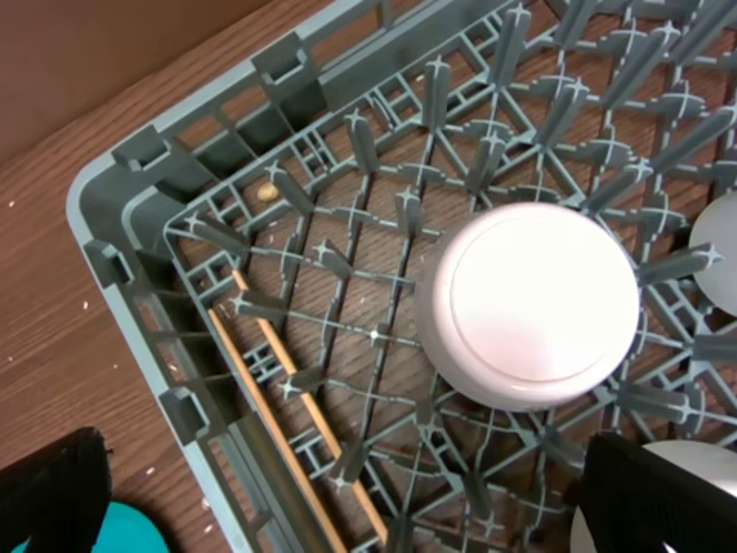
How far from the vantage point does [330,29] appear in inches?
10.75

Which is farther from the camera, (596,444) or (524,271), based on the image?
(524,271)

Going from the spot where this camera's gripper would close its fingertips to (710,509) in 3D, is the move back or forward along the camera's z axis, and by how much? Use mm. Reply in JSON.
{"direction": "back", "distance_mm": 28}

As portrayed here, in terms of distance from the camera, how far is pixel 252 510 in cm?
26.5

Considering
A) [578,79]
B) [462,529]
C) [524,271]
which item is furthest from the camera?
[578,79]

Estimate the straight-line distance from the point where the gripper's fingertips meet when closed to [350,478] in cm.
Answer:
20.5

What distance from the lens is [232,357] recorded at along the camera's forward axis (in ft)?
1.088

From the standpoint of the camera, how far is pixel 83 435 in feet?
0.281

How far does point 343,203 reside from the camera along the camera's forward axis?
354 mm

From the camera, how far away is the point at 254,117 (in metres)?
0.308

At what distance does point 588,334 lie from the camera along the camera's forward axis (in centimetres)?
23.9

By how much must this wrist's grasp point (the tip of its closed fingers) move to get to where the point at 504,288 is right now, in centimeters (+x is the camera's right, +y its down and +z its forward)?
(7.0, -2.9, 14.9)

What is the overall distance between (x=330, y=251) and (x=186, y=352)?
0.108 meters

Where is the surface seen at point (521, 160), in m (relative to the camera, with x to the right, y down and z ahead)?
(0.103, -0.078, 0.341)

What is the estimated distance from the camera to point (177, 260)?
13.69 inches

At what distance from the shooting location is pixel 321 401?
1.112 ft

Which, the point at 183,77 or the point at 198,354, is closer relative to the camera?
the point at 198,354

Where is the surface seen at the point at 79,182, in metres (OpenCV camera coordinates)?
(-0.163, -0.053, 0.272)

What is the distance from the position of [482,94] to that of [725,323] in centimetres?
20.8

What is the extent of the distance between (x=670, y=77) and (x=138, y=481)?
459 mm

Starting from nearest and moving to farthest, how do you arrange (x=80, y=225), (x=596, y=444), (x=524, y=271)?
(x=596, y=444), (x=524, y=271), (x=80, y=225)

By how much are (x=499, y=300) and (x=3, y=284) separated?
1.252ft

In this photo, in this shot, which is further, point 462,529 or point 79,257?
point 79,257

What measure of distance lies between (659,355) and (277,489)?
245mm

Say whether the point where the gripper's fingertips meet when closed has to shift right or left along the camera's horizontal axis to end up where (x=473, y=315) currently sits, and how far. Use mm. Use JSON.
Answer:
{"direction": "right", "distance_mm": 56}

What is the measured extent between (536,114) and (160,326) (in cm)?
28.3

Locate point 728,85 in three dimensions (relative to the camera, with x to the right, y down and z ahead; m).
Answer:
(0.235, -0.125, 0.334)
